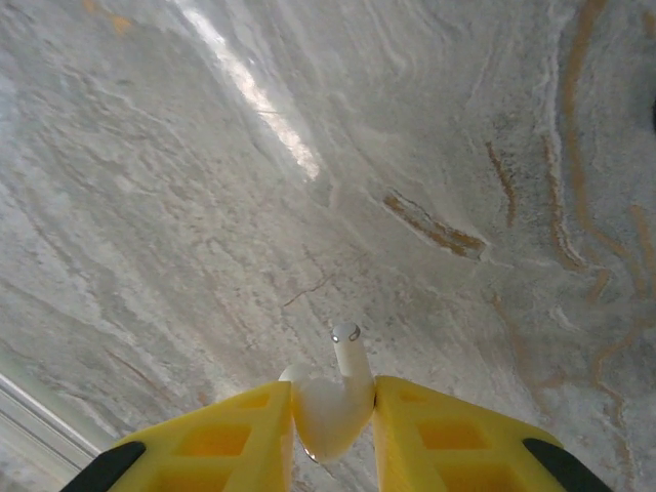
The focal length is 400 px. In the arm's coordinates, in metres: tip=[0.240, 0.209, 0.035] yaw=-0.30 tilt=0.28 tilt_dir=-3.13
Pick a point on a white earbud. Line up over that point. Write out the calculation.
White earbud: pixel (346, 361)
Where the gripper would land: (334, 397)
Offset right in the picture ≈ 0.002 m
Offset up in the picture ≈ 0.012 m
Picture right, in the arm's axes = (cos(yaw), sin(yaw)) = (cos(-0.30), sin(-0.30)) = (0.955, -0.296)
Picture up, in the arm's axes = (-sin(yaw), cos(yaw)) = (0.296, 0.955)
Move = offset right × picture right + offset up × picture up = 0.002 × (0.955, -0.296) + 0.012 × (0.296, 0.955) = (0.005, 0.011) m
Target = tip + move = (0.240, 0.209) + (0.005, 0.011) = (0.245, 0.220) m
Length of the move = √(0.005² + 0.011²) = 0.012 m
Lined up before the move (within 0.02 m)? 0.012 < 0.02, so yes
